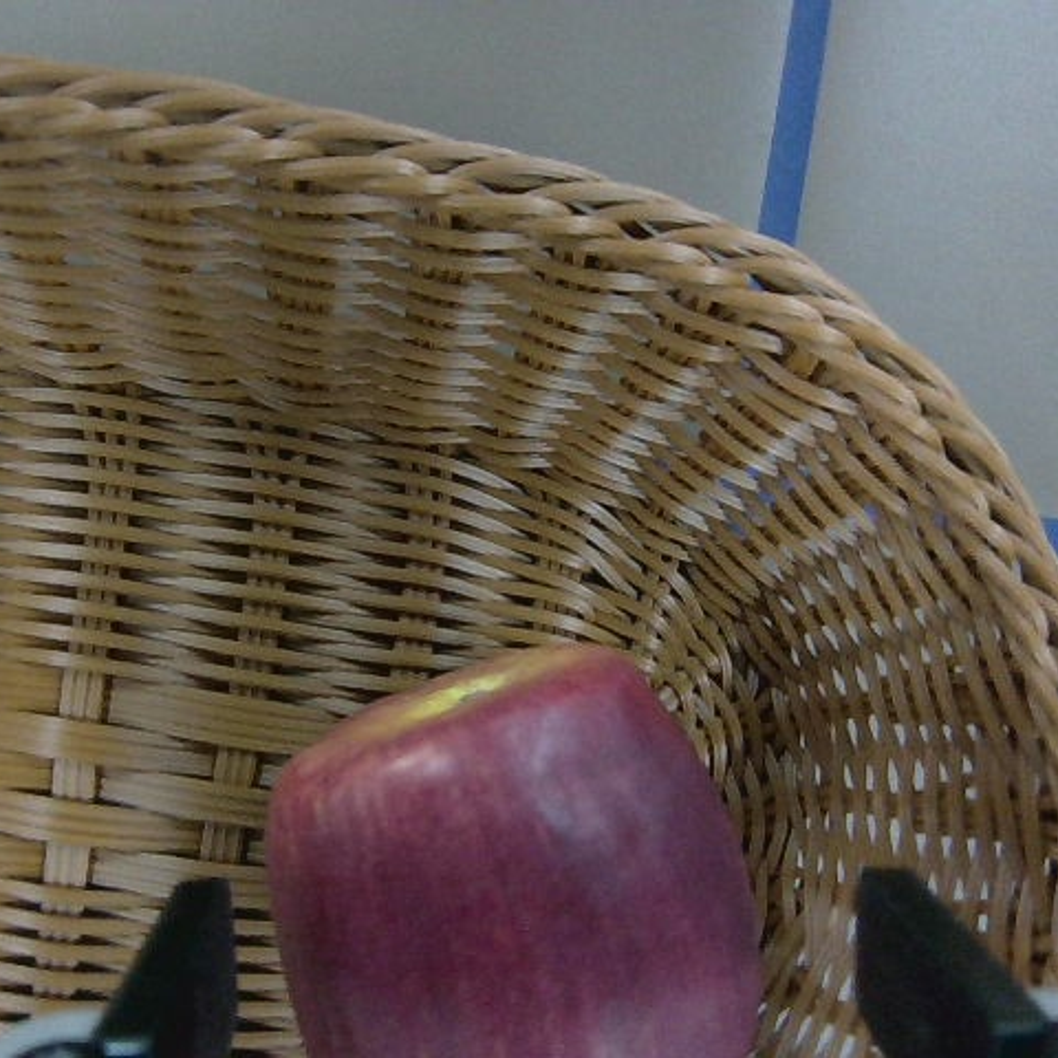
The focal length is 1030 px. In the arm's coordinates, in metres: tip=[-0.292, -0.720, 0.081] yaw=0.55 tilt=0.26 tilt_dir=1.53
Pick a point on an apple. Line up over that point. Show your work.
Apple: pixel (510, 871)
Spot straight below the gripper: (535, 894)
Gap right in the picture: about -0.005 m
Gap up in the picture: about 0.004 m
Picture right, in the arm's axes = (cos(yaw), sin(yaw)) = (cos(0.55), sin(0.55)) = (0.853, 0.523)
Picture up, in the arm's axes = (-sin(yaw), cos(yaw)) = (-0.523, 0.853)
Move = gap right * picture right + gap up * picture up = -0.005 * (0.853, 0.523) + 0.004 * (-0.523, 0.853) = (-0.006, 0.001) m
New position = tip + move = (-0.292, -0.720) + (-0.006, 0.001) = (-0.298, -0.719) m
Length of the move = sqrt((-0.006)^2 + 0.001^2) = 0.006 m
Lined up already (within 0.02 m)? 0.006 < 0.02, so yes
